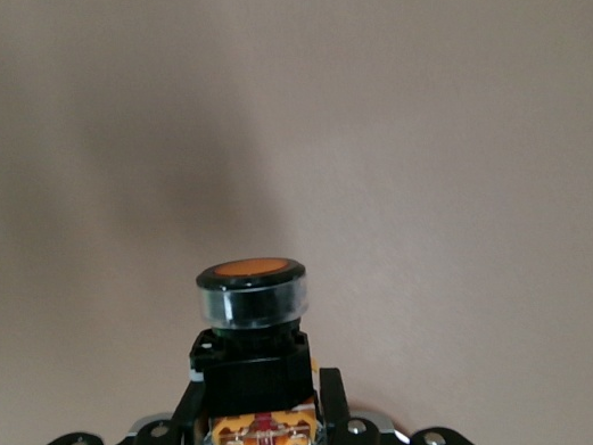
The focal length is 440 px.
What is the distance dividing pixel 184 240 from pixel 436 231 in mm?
206

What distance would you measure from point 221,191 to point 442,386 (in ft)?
0.801

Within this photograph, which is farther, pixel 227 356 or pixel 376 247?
pixel 376 247

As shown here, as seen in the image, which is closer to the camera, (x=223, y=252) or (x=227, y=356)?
(x=227, y=356)

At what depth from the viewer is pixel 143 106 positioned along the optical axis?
35.6cm

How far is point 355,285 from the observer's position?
0.361 meters

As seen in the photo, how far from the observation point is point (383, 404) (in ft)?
1.195

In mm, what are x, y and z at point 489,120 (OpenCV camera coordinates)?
(158, -84, 359)

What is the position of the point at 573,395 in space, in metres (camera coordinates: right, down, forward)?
(0.233, 0.146, 0.365)

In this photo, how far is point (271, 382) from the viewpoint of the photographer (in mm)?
124

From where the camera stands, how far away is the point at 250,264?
5.75 inches

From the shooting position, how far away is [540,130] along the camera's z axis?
1.179 feet

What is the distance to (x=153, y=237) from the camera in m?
0.359

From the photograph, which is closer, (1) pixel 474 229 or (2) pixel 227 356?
(2) pixel 227 356

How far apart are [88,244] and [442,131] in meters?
0.303

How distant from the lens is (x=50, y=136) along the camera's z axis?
356 millimetres

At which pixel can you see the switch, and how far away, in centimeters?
(253,322), 12.5 centimeters

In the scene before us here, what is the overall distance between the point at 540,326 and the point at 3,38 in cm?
49.8
